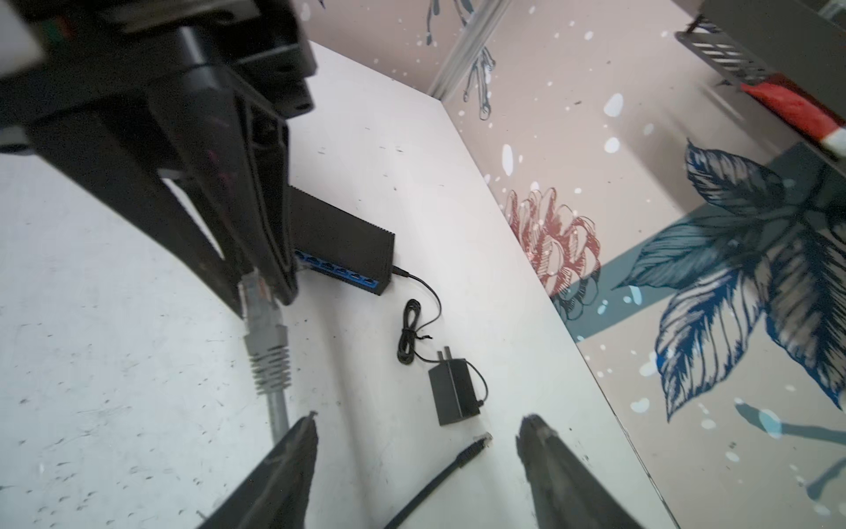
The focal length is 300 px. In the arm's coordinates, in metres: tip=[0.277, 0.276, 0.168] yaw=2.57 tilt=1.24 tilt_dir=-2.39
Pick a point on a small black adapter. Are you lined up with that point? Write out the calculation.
Small black adapter: pixel (453, 391)
Where the gripper would land if lowered vertically: (279, 479)
Gap right in the image ≈ 0.125 m
Gap up in the image ≈ 0.065 m
Image right, in the arm's axes = (cos(yaw), sin(yaw)) = (cos(2.57), sin(2.57)) = (-0.841, 0.541)
Image up, in the arm's axes = (-sin(yaw), cos(yaw)) = (-0.541, -0.841)
Move = gap right × image right + gap up × image up = 0.125 × (-0.841, 0.541) + 0.065 × (-0.541, -0.841) = (-0.140, 0.013) m
Goal = tip + move = (0.277, 0.276) + (-0.140, 0.013) = (0.137, 0.289) m
Distance to move = √((-0.140)² + 0.013²) = 0.141 m
Lined up (within 0.02 m)? 0.141 ≥ 0.02, so no
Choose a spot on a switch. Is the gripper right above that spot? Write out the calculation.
Switch: pixel (348, 238)
Where the gripper would land if lowered vertically: (279, 479)
Gap right in the image ≈ 0.008 m
Gap up in the image ≈ 0.188 m
Image right, in the arm's axes = (cos(yaw), sin(yaw)) = (cos(2.57), sin(2.57)) = (-0.841, 0.541)
Image up, in the arm's axes = (-sin(yaw), cos(yaw)) = (-0.541, -0.841)
Move = gap right × image right + gap up × image up = 0.008 × (-0.841, 0.541) + 0.188 × (-0.541, -0.841) = (-0.108, -0.154) m
Goal = tip + move = (0.277, 0.276) + (-0.108, -0.154) = (0.169, 0.122) m
Distance to move = √((-0.108)² + (-0.154)²) = 0.188 m
Lined up (within 0.02 m)? 0.188 ≥ 0.02, so no
